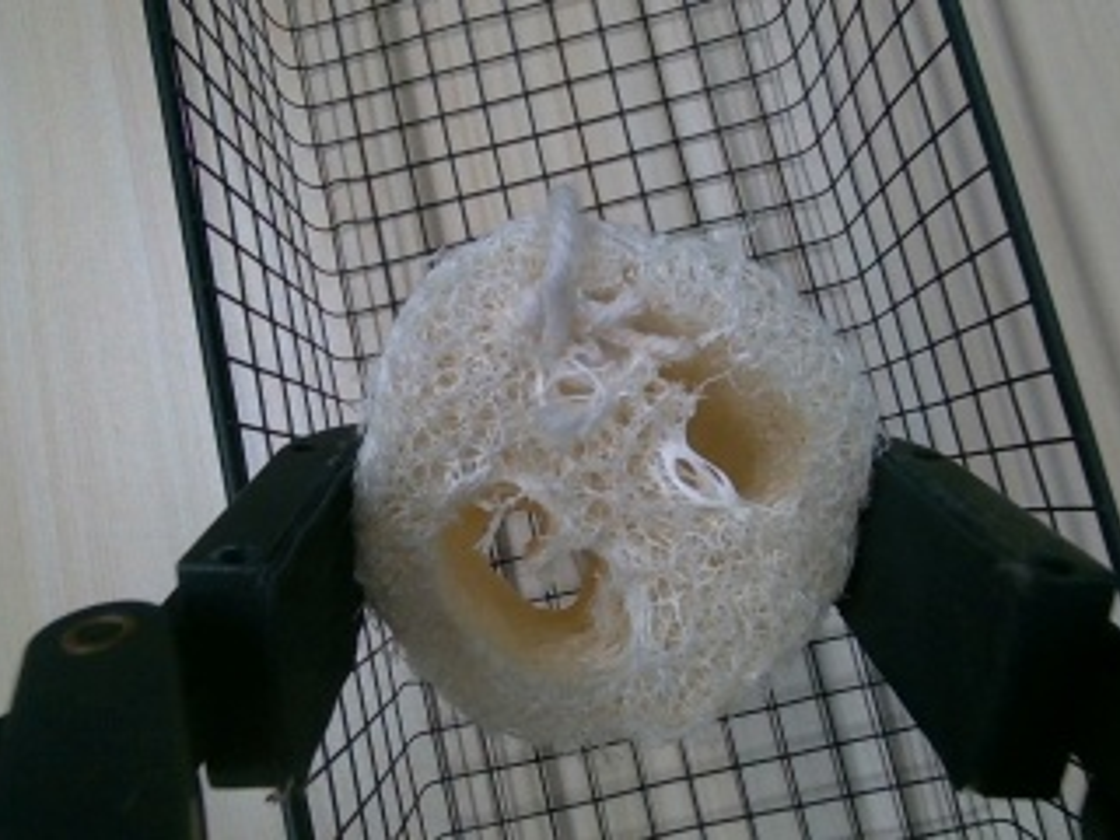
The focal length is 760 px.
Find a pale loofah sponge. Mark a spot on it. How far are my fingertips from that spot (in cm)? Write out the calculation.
Where the fingertips would meet: at (587, 464), depth ≈ 11.2 cm
Pale loofah sponge: at (617, 393), depth ≈ 7.0 cm
Ahead = object depth - fingertip depth = 7.0 - 11.2 = -4.2 cm
Right of the fingertips ≈ -0.1 cm
Down from the fingertips ≈ -0.9 cm
Straight-line distance = √(ahead² + right² + down²) = √((-4.2)² + (-0.1)² + (-0.9)²) = 4.3 cm
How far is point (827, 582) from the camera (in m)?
0.07
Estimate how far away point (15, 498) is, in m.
0.22
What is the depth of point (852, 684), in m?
0.20
